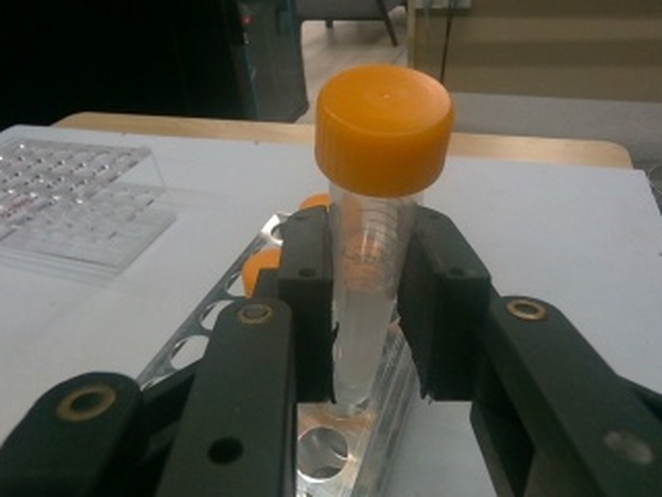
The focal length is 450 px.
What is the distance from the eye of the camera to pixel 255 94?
1752 millimetres

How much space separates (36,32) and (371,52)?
257.9cm

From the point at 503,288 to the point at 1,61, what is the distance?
4.020 ft

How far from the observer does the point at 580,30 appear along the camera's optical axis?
1.31m

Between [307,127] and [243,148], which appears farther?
[307,127]

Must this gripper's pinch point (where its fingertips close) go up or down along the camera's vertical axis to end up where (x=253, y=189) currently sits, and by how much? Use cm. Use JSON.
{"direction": "up", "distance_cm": 6.5}

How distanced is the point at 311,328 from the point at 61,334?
0.30 metres

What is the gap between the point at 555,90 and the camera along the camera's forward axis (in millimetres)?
1431

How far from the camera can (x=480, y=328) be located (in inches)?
3.03

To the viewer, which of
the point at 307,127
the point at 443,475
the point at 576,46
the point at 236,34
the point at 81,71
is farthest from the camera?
the point at 236,34

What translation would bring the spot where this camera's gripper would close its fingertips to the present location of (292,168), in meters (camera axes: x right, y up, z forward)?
(-0.050, 0.091, 0.364)

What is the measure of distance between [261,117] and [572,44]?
1.12 m

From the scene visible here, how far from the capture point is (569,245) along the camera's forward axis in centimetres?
33.9

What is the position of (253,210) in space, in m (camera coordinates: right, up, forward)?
(-0.072, 0.036, 0.418)

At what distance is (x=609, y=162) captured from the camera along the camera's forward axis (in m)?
0.47

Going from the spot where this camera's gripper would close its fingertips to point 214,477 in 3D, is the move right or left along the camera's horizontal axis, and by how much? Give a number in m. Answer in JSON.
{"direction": "left", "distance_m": 0.021}

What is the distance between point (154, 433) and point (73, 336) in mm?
292

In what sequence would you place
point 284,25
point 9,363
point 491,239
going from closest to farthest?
point 9,363
point 491,239
point 284,25

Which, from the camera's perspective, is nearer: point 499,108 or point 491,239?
point 491,239

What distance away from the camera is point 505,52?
1418mm

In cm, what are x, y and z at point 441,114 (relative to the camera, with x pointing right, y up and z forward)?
(1.7, 2.0, 6.8)

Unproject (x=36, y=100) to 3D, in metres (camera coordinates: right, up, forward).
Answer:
(-0.746, 0.375, 1.132)

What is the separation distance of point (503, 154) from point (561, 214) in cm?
14.8

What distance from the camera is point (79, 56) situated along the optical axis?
3.995ft

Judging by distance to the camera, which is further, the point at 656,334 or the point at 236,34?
the point at 236,34

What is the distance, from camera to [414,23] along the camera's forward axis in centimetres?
147.0

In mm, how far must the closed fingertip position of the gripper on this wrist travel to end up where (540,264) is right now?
257
